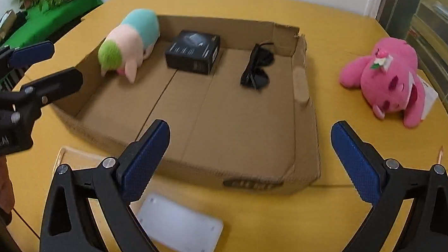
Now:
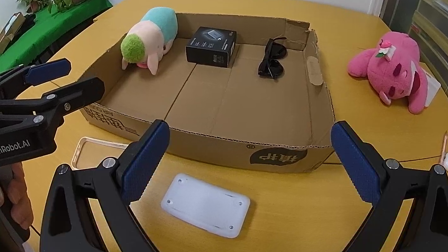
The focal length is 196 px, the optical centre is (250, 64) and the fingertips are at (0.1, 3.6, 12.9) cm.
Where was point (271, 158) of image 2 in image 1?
[244, 185]
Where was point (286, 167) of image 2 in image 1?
[263, 192]
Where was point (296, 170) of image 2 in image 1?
[275, 193]
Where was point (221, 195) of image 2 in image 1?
[193, 218]
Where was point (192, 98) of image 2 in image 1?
[169, 110]
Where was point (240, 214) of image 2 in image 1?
[212, 239]
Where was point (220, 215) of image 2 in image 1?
[192, 238]
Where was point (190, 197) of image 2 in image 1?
[162, 218]
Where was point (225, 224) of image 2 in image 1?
[197, 248]
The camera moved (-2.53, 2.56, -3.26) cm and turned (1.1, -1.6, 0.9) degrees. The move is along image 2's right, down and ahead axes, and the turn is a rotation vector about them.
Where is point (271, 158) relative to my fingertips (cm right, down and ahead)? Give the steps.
In image 1: (244, 185)
Lens distortion: too large to triangulate
Depth by eye ≈ 22.6 cm
Right of the camera ≈ 2.6 cm
Down from the camera ≈ 11.8 cm
Offset = (right, down, depth) − fingertips = (2.6, 11.8, 22.6) − (0.1, 3.6, 12.9) = (2.5, 8.2, 9.7) cm
Between the fingers? no
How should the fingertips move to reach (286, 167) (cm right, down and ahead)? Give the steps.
In image 1: (263, 192)
Lens distortion: too large to triangulate
Depth by eye ≈ 24.2 cm
Right of the camera ≈ 5.0 cm
Down from the camera ≈ 14.3 cm
Offset = (right, down, depth) − fingertips = (5.0, 14.3, 24.2) − (0.1, 3.6, 12.9) = (4.9, 10.7, 11.3) cm
Between the fingers? no
